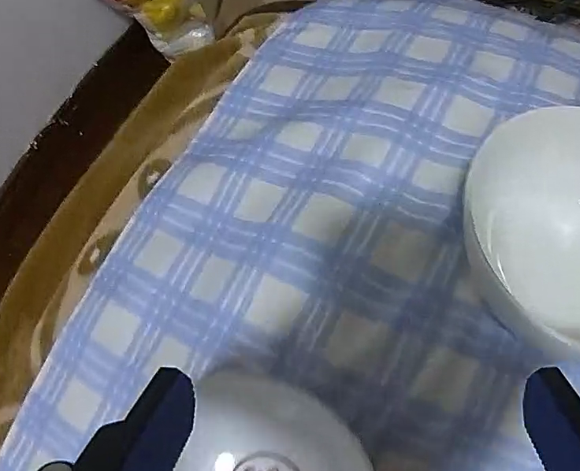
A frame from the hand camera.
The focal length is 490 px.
The point at (172, 105): less than 0.18 metres from camera?
Options: No | Yes
No
Is the point at (276, 259) more distant from the camera than 0.1 metres?
Options: No | Yes
Yes
is the point at (547, 58) behind the point at (280, 22) depth-wise
Options: Yes | No
No
Is the point at (176, 55) farther from the camera than the point at (444, 348)?
Options: No | Yes
Yes
depth of the point at (9, 462)
Options: 0.129 metres | 0.270 metres
0.270 metres
